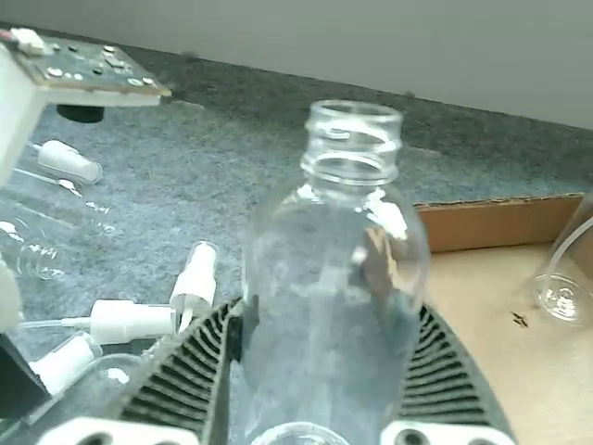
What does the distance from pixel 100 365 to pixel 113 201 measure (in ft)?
0.41

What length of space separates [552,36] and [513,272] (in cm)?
23.0

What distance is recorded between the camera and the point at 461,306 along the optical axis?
0.25 m

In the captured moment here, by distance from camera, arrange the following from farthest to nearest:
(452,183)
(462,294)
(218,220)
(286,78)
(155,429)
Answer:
(286,78) → (452,183) → (218,220) → (462,294) → (155,429)

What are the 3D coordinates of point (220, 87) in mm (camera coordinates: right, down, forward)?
(-88, -137, 423)

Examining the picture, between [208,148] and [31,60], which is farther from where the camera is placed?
[208,148]

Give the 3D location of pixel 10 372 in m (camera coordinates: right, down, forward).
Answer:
(-0.083, 0.042, 0.117)

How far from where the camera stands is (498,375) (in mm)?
218

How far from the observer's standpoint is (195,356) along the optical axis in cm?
12.2

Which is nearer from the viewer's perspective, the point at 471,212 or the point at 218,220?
the point at 471,212

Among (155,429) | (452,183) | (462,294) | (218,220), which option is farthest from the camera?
(452,183)

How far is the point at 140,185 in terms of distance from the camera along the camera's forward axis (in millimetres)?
310

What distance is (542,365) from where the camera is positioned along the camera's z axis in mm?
224

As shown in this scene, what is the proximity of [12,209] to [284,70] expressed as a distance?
0.29m

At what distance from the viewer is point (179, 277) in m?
0.24

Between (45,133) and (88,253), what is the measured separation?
0.15m

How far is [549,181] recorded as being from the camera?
34.5 cm

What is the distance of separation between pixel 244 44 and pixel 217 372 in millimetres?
401

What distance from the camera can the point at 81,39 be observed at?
482 millimetres

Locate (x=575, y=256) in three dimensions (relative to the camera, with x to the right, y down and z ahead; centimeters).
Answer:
(17.8, 2.2, 27.7)

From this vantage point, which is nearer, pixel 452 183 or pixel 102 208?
pixel 102 208

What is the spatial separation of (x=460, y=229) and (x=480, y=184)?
0.09 metres

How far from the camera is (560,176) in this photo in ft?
1.15
